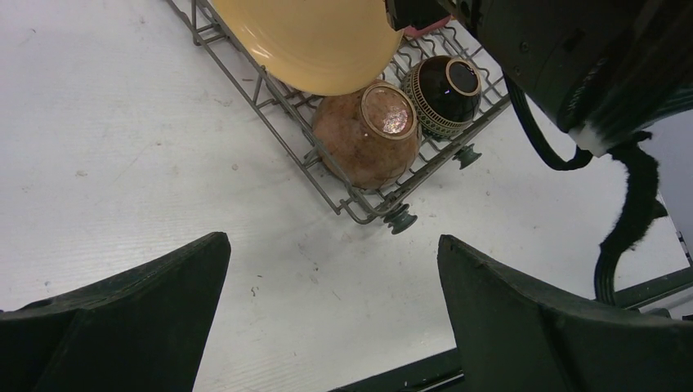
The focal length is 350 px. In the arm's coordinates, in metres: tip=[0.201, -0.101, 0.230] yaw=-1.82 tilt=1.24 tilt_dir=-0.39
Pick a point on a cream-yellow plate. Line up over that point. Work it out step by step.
Cream-yellow plate: at (324, 42)
Spot straight below the gripper: (256, 284)
Offset right in the picture ~ 0.025 m
Offset up in the picture ~ 0.202 m
Picture right, in the arm's axes = (cos(yaw), sin(yaw)) = (cos(-1.82), sin(-1.82)) = (-0.247, -0.969)
Picture up, in the arm's axes = (-sin(yaw), cos(yaw)) = (0.969, -0.247)
Move = offset right * picture right + offset up * picture up = 0.025 * (-0.247, -0.969) + 0.202 * (0.969, -0.247) = (0.190, -0.074) m
Target = tip + move = (0.201, -0.101) + (0.190, -0.074) = (0.391, -0.175) m
Length of the move = sqrt(0.190**2 + (-0.074)**2) = 0.204 m
Lined up before the move (within 0.02 m)? 0.204 >= 0.02, so no
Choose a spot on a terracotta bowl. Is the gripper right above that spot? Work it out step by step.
Terracotta bowl: at (367, 131)
Spot straight below the gripper: (256, 284)
Offset right in the picture ~ 0.086 m
Offset up in the picture ~ 0.148 m
Picture right, in the arm's axes = (cos(yaw), sin(yaw)) = (cos(-1.82), sin(-1.82)) = (-0.247, -0.969)
Picture up, in the arm's axes = (-sin(yaw), cos(yaw)) = (0.969, -0.247)
Move = offset right * picture right + offset up * picture up = 0.086 * (-0.247, -0.969) + 0.148 * (0.969, -0.247) = (0.122, -0.120) m
Target = tip + move = (0.201, -0.101) + (0.122, -0.120) = (0.323, -0.221) m
Length of the move = sqrt(0.122**2 + (-0.120)**2) = 0.171 m
Lined up (within 0.02 m)? 0.171 >= 0.02, so no
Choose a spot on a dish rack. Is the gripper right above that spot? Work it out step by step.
Dish rack: at (278, 101)
Spot straight below the gripper: (256, 284)
Offset right in the picture ~ 0.005 m
Offset up in the picture ~ 0.203 m
Picture right, in the arm's axes = (cos(yaw), sin(yaw)) = (cos(-1.82), sin(-1.82)) = (-0.247, -0.969)
Picture up, in the arm's axes = (-sin(yaw), cos(yaw)) = (0.969, -0.247)
Move = offset right * picture right + offset up * picture up = 0.005 * (-0.247, -0.969) + 0.203 * (0.969, -0.247) = (0.195, -0.055) m
Target = tip + move = (0.201, -0.101) + (0.195, -0.055) = (0.396, -0.156) m
Length of the move = sqrt(0.195**2 + (-0.055)**2) = 0.203 m
Lined up (within 0.02 m)? 0.203 >= 0.02, so no
